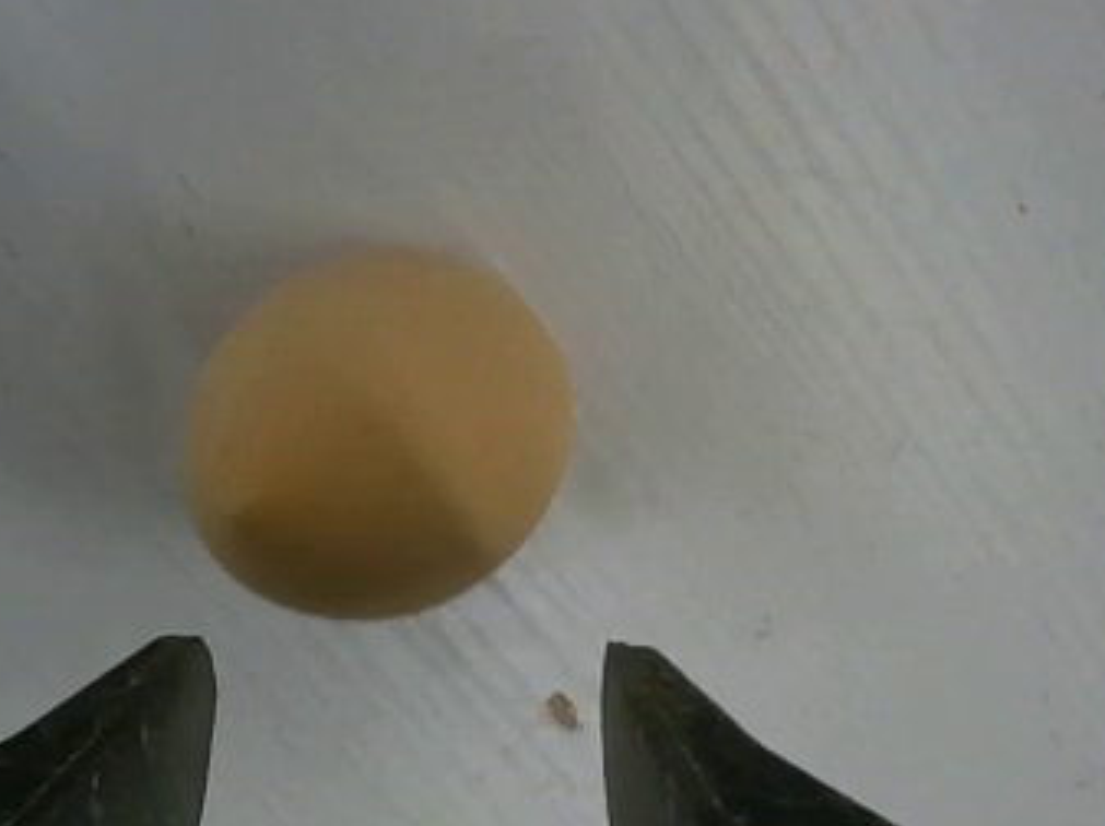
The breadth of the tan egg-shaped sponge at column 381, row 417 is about 0.05 m.
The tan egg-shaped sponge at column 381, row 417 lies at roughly 0.14 m from the camera.
